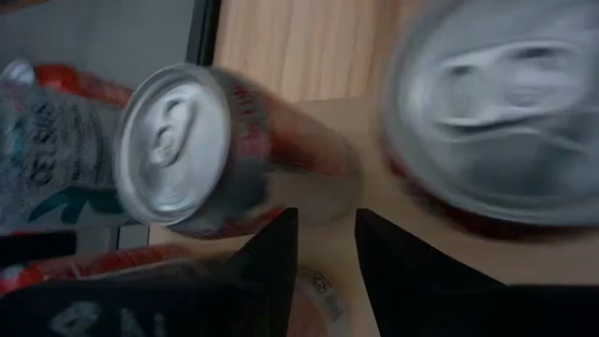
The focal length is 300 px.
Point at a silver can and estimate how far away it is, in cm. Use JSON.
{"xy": [227, 158], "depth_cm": 9.1}
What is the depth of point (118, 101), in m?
0.17
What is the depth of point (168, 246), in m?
0.22
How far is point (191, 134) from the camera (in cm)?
9.6
